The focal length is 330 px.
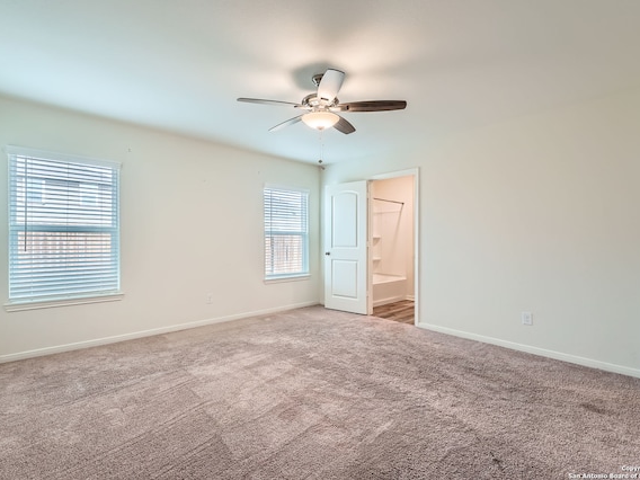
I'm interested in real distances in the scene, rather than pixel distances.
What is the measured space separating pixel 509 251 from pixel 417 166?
155 centimetres

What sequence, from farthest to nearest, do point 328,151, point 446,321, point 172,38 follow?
point 328,151
point 446,321
point 172,38

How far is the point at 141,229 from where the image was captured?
12.4ft

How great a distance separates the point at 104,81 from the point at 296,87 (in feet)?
5.17

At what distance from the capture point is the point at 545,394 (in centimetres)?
245

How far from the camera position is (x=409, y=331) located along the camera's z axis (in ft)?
13.5

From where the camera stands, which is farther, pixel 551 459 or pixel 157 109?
pixel 157 109

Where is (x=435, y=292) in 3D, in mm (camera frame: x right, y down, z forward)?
(1448, 662, 4178)

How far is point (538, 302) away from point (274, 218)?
11.7 feet

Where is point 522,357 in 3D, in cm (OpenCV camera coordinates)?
(195, 114, 324)

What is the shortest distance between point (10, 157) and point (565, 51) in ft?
15.1

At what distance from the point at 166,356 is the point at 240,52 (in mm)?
2755

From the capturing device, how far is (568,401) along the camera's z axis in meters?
2.35

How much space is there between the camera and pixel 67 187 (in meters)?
3.29

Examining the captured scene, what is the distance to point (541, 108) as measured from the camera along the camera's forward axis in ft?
10.7

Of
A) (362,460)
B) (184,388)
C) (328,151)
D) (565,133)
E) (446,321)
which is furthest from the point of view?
(328,151)

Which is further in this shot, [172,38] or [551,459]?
[172,38]

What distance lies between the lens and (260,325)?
4332 millimetres

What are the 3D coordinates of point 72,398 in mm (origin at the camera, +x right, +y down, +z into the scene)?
(-1774, 1135, 2311)

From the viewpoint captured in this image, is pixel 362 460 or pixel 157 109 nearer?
pixel 362 460

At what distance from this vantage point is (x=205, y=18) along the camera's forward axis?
1.91 m

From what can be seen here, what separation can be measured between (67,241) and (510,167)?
467 centimetres

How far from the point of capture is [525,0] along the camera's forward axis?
1786 millimetres
